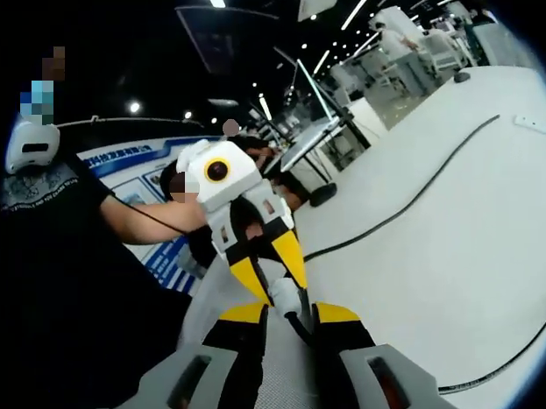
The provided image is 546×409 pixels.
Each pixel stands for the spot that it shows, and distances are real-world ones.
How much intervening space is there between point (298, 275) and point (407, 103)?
3.742 m

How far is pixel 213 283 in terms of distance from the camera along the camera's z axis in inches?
11.66

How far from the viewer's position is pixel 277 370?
0.604 feet

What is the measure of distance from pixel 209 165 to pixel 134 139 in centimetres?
221.9

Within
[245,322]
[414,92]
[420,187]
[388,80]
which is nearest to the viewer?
[245,322]

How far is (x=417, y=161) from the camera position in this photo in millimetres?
310

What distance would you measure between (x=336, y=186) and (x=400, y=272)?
13.73 inches

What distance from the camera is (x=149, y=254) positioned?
129.9 centimetres

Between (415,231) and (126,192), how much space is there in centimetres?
185.3

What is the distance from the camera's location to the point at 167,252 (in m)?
1.483

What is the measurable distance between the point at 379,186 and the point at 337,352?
1.309ft

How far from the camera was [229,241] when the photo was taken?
17.6 cm

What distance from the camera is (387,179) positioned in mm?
361

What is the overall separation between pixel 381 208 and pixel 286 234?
0.246 metres

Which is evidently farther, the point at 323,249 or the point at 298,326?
the point at 323,249

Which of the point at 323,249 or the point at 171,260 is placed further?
the point at 171,260

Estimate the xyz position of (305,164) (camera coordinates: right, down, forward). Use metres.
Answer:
(0.318, -0.401, 1.790)

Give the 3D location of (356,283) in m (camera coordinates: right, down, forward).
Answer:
(0.123, 0.117, 0.238)

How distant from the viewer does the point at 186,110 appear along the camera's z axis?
2.744 m

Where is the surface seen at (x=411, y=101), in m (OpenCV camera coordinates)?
(2.438, -1.921, 2.247)

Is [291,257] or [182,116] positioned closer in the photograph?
[291,257]

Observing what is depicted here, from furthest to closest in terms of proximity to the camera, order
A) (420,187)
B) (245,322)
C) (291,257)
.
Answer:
(420,187), (291,257), (245,322)

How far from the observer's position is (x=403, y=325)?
133 millimetres
